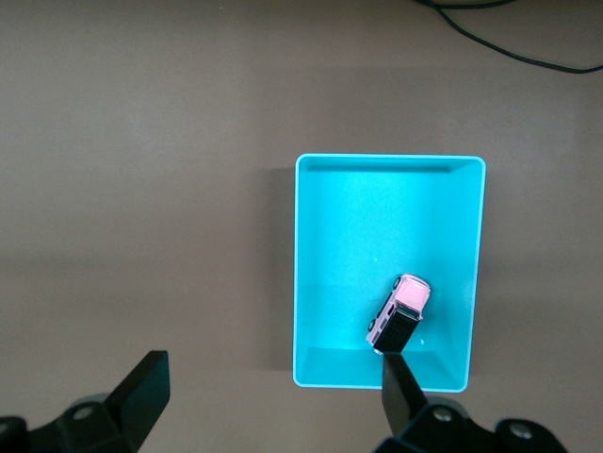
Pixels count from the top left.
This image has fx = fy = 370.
The turquoise bin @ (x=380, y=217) is located 434 mm from the end effector's fingertips.
